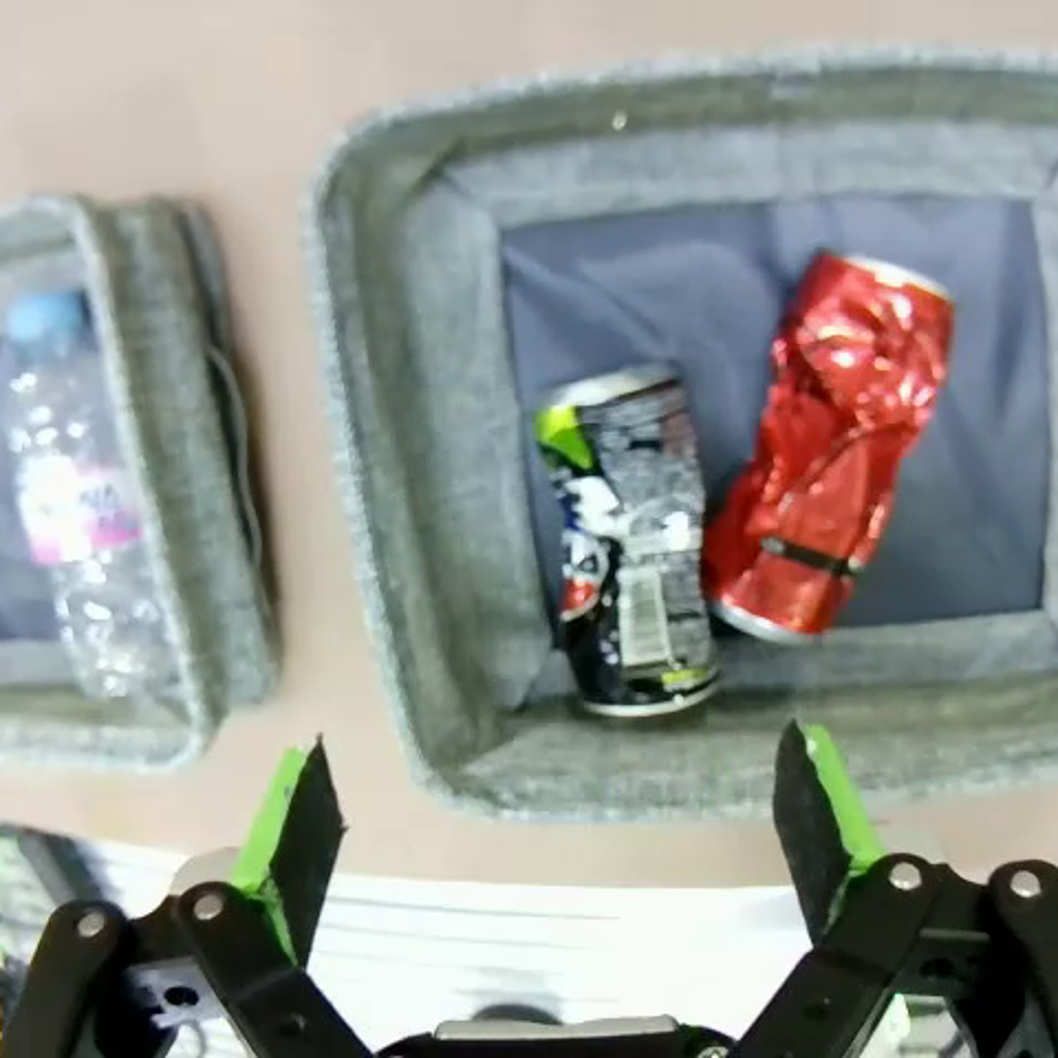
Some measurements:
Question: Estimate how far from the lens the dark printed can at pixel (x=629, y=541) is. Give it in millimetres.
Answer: around 252 millimetres

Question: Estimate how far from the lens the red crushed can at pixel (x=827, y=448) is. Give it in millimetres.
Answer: around 242 millimetres

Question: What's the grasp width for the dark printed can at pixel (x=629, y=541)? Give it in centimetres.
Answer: around 4.5 centimetres

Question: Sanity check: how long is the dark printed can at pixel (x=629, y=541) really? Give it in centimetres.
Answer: around 11.4 centimetres

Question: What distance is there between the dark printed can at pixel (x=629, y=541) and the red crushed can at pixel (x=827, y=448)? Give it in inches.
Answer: around 2.8 inches

